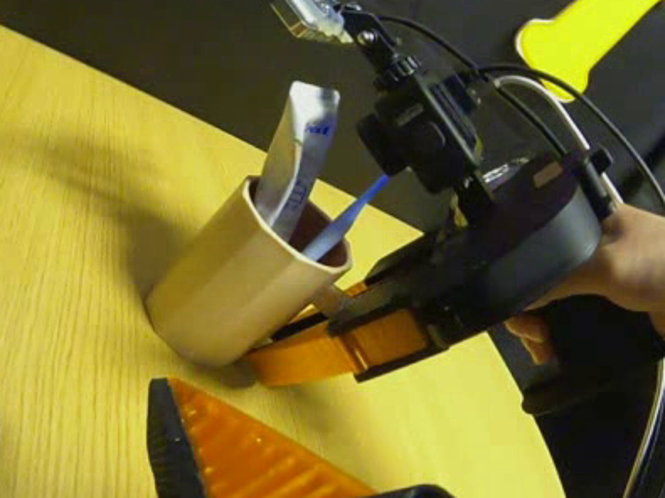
**Question:** Guess how far point 287,172 is from the lens. Measure in inches. No need to be exact. Format: JSON
**Answer:** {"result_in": 11}

**Question:** Tell me the distance from the camera to point 68,143. Measure in inches. No need to be exact. Format: JSON
**Answer:** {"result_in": 14}

**Question:** Depth to point 214,322, please. Measure in inches. No need to be exact. Format: JSON
**Answer:** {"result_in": 11}

**Question:** What's the depth to point 478,46 in inches? No need to be exact. Format: JSON
**Answer:** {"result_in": 23}

**Question:** distance from camera to point 396,152 in inches? No need to be exact. Format: JSON
**Answer:** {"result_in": 10}

**Question:** How far from the camera would you say point 334,300 is in inches? No need to be exact. Format: JSON
**Answer:** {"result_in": 12}

**Question:** Please tell me the depth of point 90,365 as seen from the camera. Measure in inches. No need to be exact. Format: JSON
**Answer:** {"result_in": 10}

